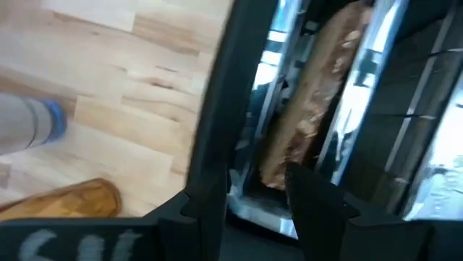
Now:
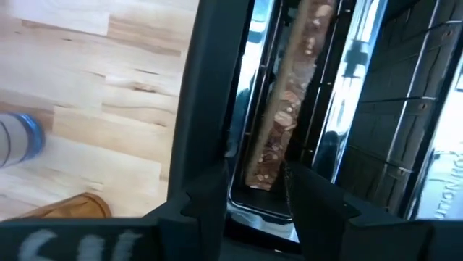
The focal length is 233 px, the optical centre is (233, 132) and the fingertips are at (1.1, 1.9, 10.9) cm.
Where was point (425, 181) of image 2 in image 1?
[418, 192]
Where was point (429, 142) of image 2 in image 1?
[423, 157]
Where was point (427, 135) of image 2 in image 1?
[422, 151]
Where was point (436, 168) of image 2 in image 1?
[432, 181]
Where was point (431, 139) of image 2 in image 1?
[426, 155]
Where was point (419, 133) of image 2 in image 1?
[416, 148]
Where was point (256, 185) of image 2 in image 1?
[273, 185]
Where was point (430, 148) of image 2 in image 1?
[425, 163]
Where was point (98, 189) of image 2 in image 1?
[112, 175]
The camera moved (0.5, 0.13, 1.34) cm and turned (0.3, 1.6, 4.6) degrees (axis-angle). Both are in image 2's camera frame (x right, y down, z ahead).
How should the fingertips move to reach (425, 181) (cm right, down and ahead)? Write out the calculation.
Match in image 1: (418, 192)
Lens distortion: small
With the camera's turn undone = (418, 192) rotated by (-0.3, -1.6, -4.6) degrees = (412, 178)
Disparity in x = 412 - 425 = -13 px
Pixels from centre = 412 - 233 = 179 px
Depth = (focal length × move right - pixels from centre × move ahead) / disparity = (233 × 0.5 - 179 × 1.34) / (-13) = (116.5 - 239.86) / (-13) = -123.36 / (-13) = 9.5 cm
Right of the camera = (x - centre x) × depth / focal length = (425 - 233) × 9.5 / 233 = 7.8 cm
Down from the camera = (y - centre y) × depth / focal length = (181 - 132) × 9.5 / 233 = 2.0 cm
From the fingertips = (right, down, depth) - fingertips = (7.8, 2.0, 9.5) - (1.1, 1.9, 10.9) = (6.7, 0.1, -1.4) cm
Between the fingers? no
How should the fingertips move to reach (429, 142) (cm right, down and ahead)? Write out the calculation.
Match in image 1: (423, 157)
Lens distortion: small
With the camera's turn undone = (423, 157) rotated by (-0.3, -1.6, -4.6) degrees = (414, 143)
Disparity in x = 414 - 429 = -15 px
Pixels from centre = 414 - 233 = 181 px
Depth = (focal length × move right - pixels from centre × move ahead) / disparity = (233 × 0.5 - 181 × 1.34) / (-15) = (116.5 - 242.54) / (-15) = -126.04 / (-15) = 8.4 cm
Right of the camera = (x - centre x) × depth / focal length = (429 - 233) × 8.4 / 233 = 7.1 cm
Down from the camera = (y - centre y) × depth / focal length = (142 - 132) × 8.4 / 233 = 0.4 cm
From the fingertips = (right, down, depth) - fingertips = (7.1, 0.4, 8.4) - (1.1, 1.9, 10.9) = (6.0, -1.5, -2.5) cm
Between the fingers? no
